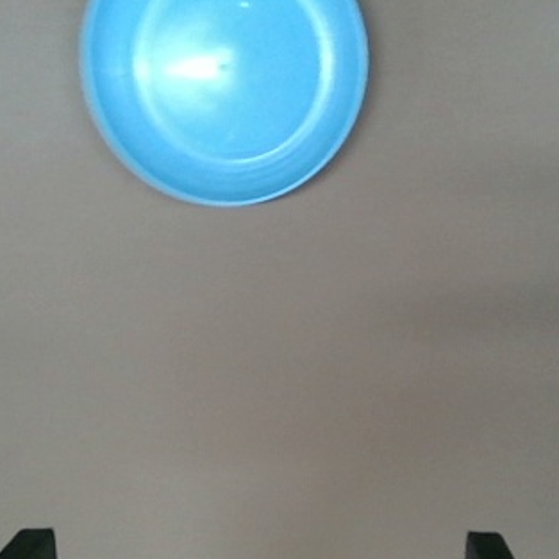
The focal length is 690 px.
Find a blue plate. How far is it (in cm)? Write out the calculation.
Location: (224, 59)
Endpoints: (81, 56), (367, 56)
Span in pixels = 367 − 81 = 286 px
True span ≈ 20.1 cm
Depth = focal length × true span ÷ span in pixels = 690 × 20.1 ÷ 286 = 48.5 cm
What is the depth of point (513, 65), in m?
0.503
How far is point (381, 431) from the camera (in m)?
0.586
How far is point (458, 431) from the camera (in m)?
0.584
